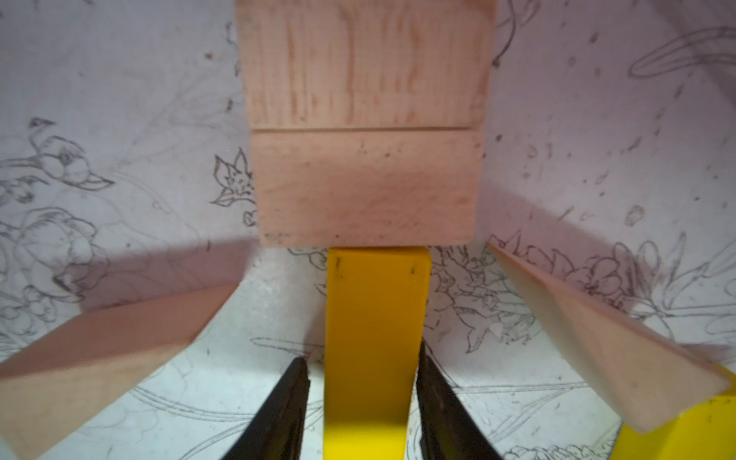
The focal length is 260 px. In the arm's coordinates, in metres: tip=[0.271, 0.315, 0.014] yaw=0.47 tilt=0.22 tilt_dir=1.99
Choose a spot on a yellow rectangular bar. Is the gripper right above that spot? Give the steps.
Yellow rectangular bar: pixel (377, 280)
Going straight down, the gripper lands at: (364, 373)
Error right in the image: about 0.003 m
Error up in the image: about 0.040 m
Image right, in the arm's axes = (cos(yaw), sin(yaw)) = (cos(0.47), sin(0.47)) = (0.892, 0.453)
Image up, in the arm's axes = (-sin(yaw), cos(yaw)) = (-0.453, 0.892)
Move = error right * image right + error up * image up = 0.003 * (0.892, 0.453) + 0.040 * (-0.453, 0.892) = (-0.015, 0.037) m
Goal = tip + move = (0.271, 0.315) + (-0.015, 0.037) = (0.256, 0.352) m
Distance to move = sqrt((-0.015)^2 + 0.037^2) = 0.040 m
Lined up (within 0.02 m)? 0.040 >= 0.02, so no
